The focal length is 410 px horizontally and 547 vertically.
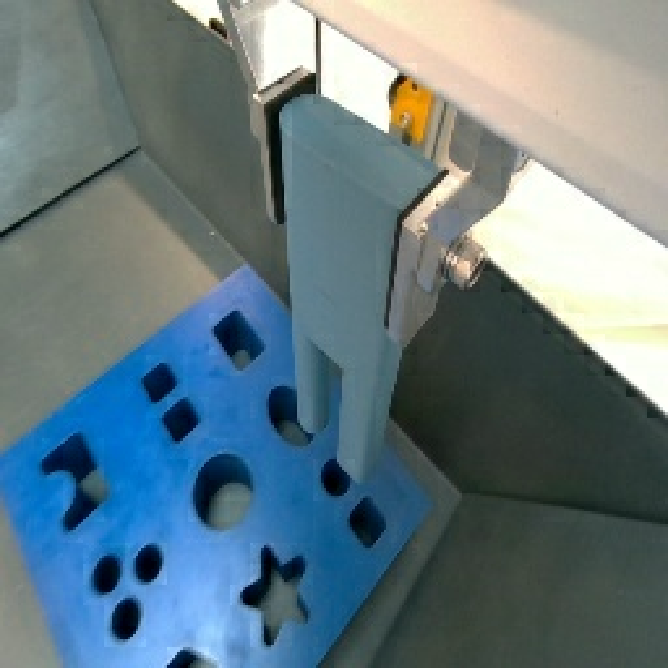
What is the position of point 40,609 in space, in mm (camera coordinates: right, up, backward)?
(-212, -153, -299)

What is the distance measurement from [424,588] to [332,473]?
9.7cm

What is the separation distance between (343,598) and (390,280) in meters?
0.21

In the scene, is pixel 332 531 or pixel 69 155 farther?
pixel 69 155

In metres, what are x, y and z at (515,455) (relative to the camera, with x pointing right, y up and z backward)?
(0.145, -0.070, -0.310)

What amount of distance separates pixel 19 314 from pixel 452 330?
1.363ft

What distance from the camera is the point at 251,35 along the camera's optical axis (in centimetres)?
12.0

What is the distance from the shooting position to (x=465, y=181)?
0.333 ft

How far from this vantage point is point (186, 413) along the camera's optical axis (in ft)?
1.09

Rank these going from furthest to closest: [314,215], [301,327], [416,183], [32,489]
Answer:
1. [32,489]
2. [301,327]
3. [314,215]
4. [416,183]

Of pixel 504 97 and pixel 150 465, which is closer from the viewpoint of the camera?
pixel 504 97

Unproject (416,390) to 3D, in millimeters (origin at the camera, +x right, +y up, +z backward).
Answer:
(78, -37, -355)

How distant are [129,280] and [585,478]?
1.427 ft

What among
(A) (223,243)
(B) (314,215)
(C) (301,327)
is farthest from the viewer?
(A) (223,243)

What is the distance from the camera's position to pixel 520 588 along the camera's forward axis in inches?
10.52

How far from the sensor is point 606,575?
24.3 cm

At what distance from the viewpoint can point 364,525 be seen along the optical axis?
0.32 metres

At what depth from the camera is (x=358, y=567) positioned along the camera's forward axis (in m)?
0.28

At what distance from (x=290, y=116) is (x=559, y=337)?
215mm

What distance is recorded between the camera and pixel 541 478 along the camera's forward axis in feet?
0.99

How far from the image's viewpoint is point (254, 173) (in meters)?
0.39

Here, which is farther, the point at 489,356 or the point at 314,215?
the point at 489,356

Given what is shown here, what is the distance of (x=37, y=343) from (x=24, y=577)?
166 mm
